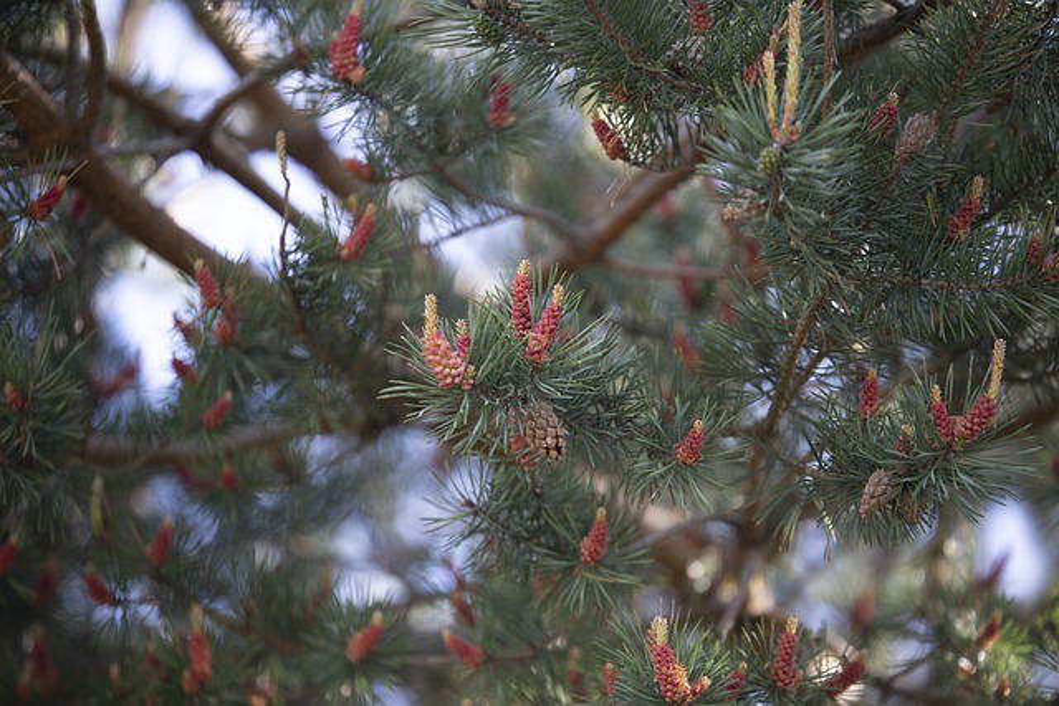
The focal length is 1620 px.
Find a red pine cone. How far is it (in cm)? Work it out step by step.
Position in the image: (545, 328)
Endpoints: (531, 362), (561, 285)
Span in the image = sqrt((561 - 531)^2 + (362 - 285)^2) = 83 px
True span ≈ 4.5 cm
Depth = focal length * true span / span in the image = 1620 * 4.5 / 83 = 87.8 cm
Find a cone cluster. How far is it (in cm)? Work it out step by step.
Position in the image: (540, 435)
Endpoints: (530, 467), (543, 402)
Span in the image = sqrt((543 - 530)^2 + (467 - 402)^2) = 66 px
True span ≈ 3.6 cm
Depth = focal length * true span / span in the image = 1620 * 3.6 / 66 = 88.4 cm
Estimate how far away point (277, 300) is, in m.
1.158
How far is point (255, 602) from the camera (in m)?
1.258
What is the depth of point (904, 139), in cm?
91.3
